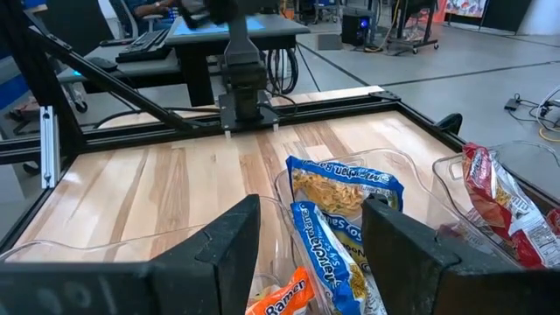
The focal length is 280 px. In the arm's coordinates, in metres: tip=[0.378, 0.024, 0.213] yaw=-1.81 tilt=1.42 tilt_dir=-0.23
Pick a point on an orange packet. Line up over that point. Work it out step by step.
Orange packet: at (289, 300)
Going straight down, the gripper lands: below the picture
Error right in the picture ≈ -0.015 m
Error up in the picture ≈ 0.036 m
Picture right, in the arm's axes = (cos(yaw), sin(yaw)) = (cos(-1.81), sin(-1.81)) = (-0.237, -0.972)
Picture up, in the arm's axes = (-sin(yaw), cos(yaw)) = (0.972, -0.237)
Move = error right * picture right + error up * picture up = -0.015 * (-0.237, -0.972) + 0.036 * (0.972, -0.237) = (0.039, 0.006) m
Target = tip + move = (0.378, 0.024) + (0.039, 0.006) = (0.417, 0.030) m
Length of the move = sqrt(0.039^2 + 0.006^2) = 0.039 m
Lined up before moving (within 0.02 m)? 0.039 >= 0.02, so no
